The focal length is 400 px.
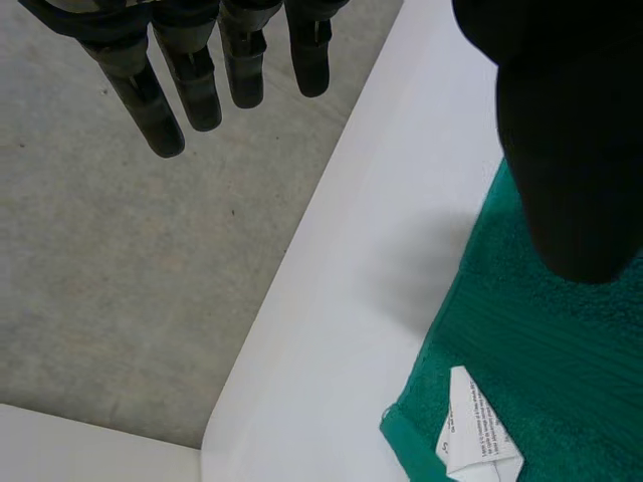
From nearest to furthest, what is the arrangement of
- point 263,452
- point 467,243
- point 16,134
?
1. point 467,243
2. point 263,452
3. point 16,134

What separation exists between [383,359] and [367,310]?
5.4 centimetres

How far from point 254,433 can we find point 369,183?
0.298 m

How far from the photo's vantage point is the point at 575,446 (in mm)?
148

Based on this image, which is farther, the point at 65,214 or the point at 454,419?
the point at 65,214

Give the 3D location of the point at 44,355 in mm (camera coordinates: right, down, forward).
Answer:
(-381, 153, 535)

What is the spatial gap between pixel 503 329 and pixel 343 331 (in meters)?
0.166

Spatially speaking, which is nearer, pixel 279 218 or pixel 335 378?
pixel 335 378

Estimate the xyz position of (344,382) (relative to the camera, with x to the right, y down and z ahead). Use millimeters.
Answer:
(17, 107, 306)

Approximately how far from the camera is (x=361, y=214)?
412mm

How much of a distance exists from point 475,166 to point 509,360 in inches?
5.59

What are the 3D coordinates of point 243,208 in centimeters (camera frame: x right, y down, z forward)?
(-11.9, -5.4, 59.6)

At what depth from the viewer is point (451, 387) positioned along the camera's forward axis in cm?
20.6

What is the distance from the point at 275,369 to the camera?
447 millimetres

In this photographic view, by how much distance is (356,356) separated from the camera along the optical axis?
1.002 ft

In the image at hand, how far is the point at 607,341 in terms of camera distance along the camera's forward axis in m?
0.154

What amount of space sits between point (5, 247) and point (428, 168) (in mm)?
532

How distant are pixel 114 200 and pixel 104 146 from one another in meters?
0.073

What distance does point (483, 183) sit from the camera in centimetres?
25.7

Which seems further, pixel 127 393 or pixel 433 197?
pixel 127 393

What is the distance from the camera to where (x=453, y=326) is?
22.4cm

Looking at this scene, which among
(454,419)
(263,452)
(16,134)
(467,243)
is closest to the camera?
(454,419)

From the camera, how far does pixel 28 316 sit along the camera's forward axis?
0.523 m
